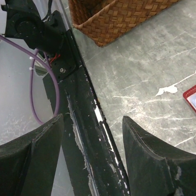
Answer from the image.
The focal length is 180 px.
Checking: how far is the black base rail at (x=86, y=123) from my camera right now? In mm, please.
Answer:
The camera is 361 millimeters from the black base rail at (x=86, y=123).
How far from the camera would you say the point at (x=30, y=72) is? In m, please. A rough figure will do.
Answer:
Roughly 0.50 meters from the viewpoint.
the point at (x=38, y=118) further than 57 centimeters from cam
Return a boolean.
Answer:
False
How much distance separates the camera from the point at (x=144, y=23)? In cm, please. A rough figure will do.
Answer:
Close to 32 centimeters.
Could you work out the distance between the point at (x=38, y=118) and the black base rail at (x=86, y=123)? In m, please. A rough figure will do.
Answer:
Approximately 0.16 meters.
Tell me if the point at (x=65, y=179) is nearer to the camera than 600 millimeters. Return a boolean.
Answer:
True
